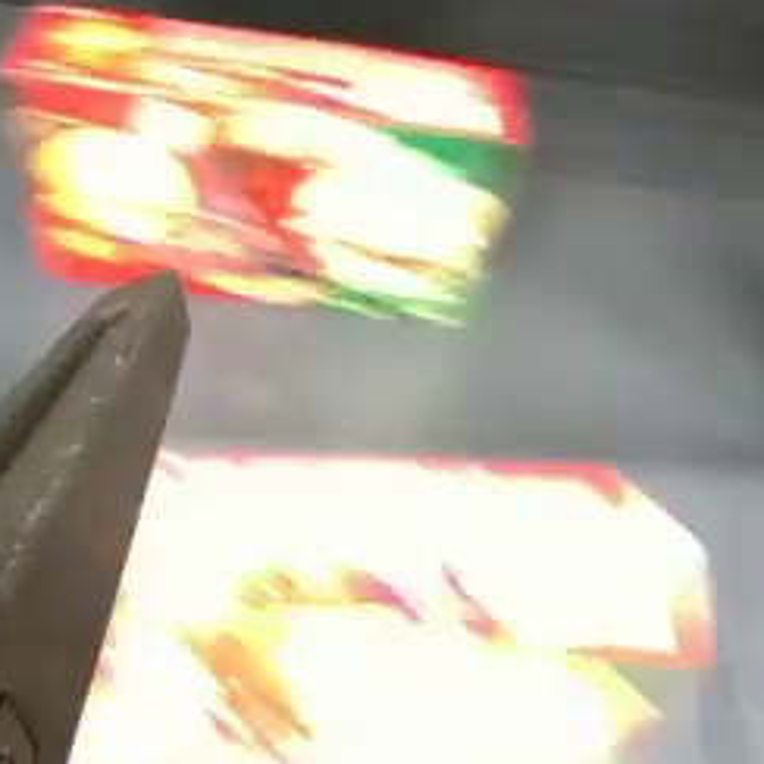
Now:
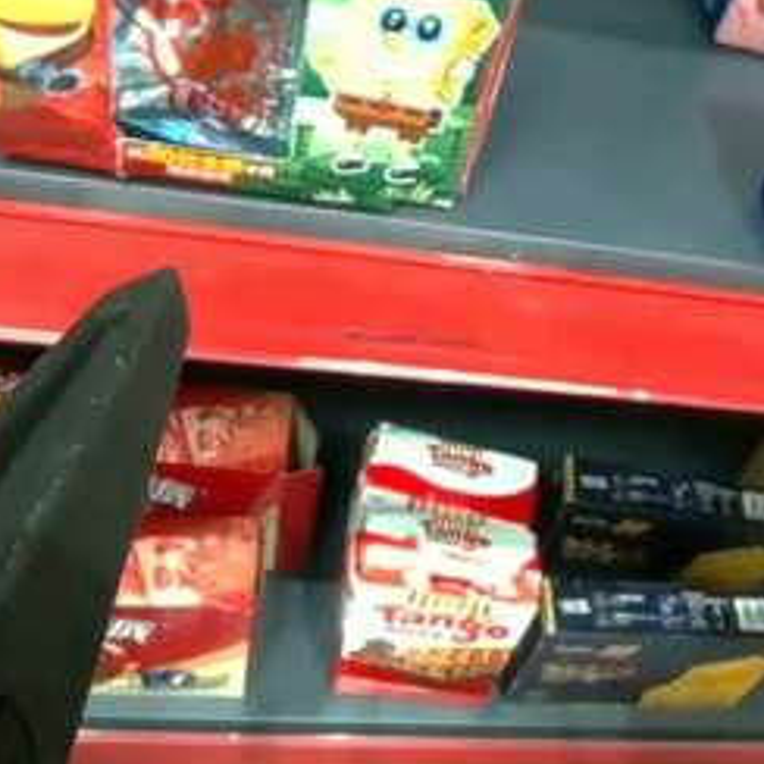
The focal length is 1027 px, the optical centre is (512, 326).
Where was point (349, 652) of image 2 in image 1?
out of view
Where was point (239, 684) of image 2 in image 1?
out of view
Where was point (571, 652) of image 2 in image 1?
out of view
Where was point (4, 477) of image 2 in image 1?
on the gripper
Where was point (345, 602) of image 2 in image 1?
out of view
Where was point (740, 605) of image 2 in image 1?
out of view
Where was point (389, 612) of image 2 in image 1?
out of view
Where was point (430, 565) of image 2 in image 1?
out of view
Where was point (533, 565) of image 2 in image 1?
out of view
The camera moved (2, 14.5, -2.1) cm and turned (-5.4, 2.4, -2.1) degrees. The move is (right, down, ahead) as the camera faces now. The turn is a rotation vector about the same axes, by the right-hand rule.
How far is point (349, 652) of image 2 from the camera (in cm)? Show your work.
Match in image 1: out of view, so can't triangulate
Depth ≈ 59.4 cm
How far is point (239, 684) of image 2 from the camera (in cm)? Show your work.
Match in image 1: out of view, so can't triangulate
Depth ≈ 60.2 cm
